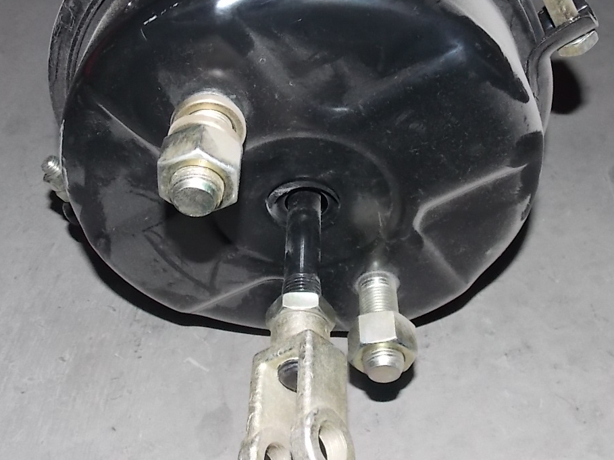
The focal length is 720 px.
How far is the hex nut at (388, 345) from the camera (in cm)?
29.5
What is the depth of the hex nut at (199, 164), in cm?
22.4
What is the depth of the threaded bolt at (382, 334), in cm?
30.1
